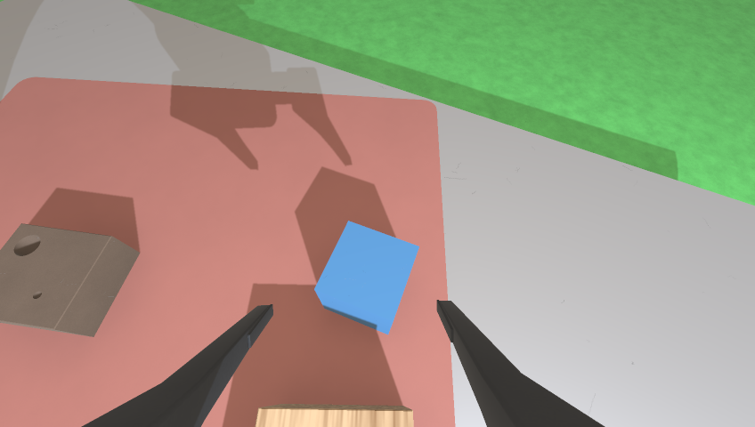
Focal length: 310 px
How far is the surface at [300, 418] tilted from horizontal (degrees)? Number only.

0

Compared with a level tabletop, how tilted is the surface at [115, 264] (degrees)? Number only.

90

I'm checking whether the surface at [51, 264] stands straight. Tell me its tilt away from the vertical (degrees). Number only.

90

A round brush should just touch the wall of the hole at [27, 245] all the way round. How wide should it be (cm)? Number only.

1.6

